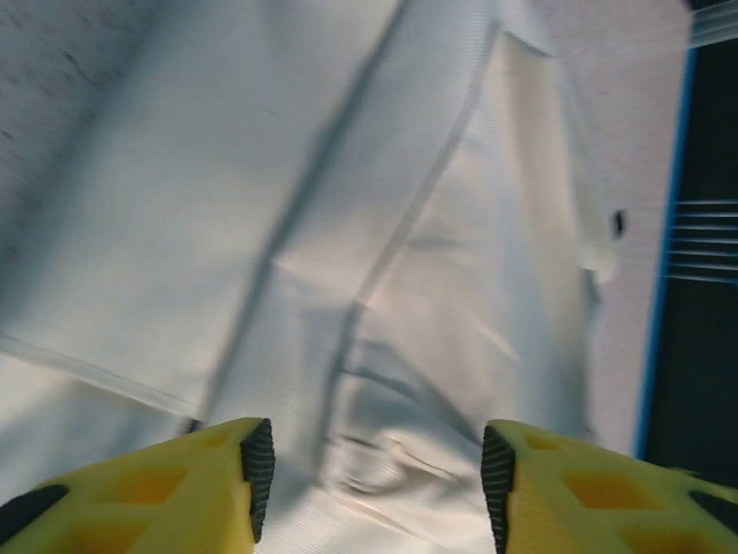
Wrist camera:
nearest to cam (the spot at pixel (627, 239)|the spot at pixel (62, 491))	The spot at pixel (62, 491).
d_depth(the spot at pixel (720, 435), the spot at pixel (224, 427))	53 centimeters.
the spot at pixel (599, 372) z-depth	53 centimeters.
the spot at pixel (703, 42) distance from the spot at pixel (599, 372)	51 centimeters.
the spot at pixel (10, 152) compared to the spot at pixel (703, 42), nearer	The spot at pixel (10, 152).
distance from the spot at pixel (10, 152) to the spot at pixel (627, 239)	59 centimeters.
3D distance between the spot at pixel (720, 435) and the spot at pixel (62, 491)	79 centimeters.
